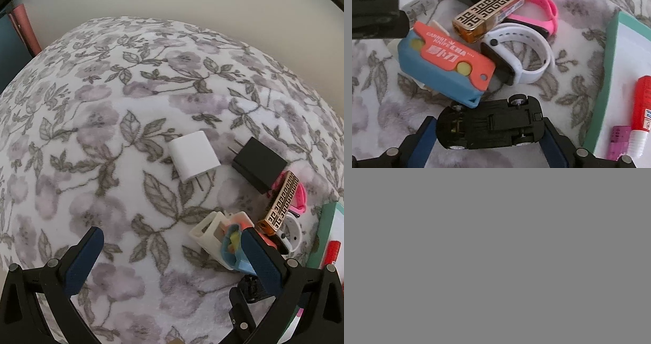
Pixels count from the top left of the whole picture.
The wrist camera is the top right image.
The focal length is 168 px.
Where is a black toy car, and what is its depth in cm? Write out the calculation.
Location: (490, 127)
Edges: (486, 101), (493, 148)
Apparent span = sqrt((493 - 486)^2 + (148 - 101)^2) = 48 px
True span ≈ 3.1 cm
Depth = focal length * true span / apparent span = 168 * 3.1 / 48 = 10.9 cm
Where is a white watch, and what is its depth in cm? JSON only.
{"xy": [526, 56], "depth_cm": 14.4}
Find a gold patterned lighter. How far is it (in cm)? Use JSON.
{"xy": [490, 7], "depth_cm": 12.3}
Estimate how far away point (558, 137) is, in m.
0.083
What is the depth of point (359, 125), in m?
0.142
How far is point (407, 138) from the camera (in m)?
0.082
